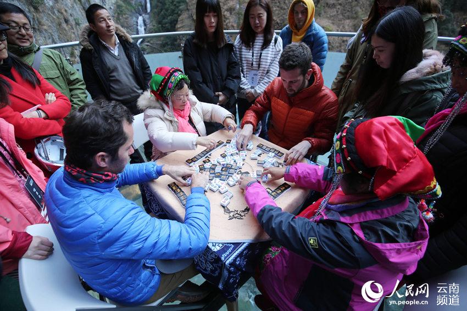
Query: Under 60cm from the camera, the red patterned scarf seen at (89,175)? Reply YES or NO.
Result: NO
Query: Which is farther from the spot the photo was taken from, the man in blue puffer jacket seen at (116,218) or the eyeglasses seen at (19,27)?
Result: the eyeglasses
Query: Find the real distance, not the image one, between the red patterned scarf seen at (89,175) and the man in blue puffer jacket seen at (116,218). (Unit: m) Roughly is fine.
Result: 0.17m
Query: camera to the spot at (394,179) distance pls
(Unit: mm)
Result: 854mm
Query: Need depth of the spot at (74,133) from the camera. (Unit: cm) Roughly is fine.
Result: 95cm
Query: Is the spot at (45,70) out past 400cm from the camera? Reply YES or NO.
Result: NO
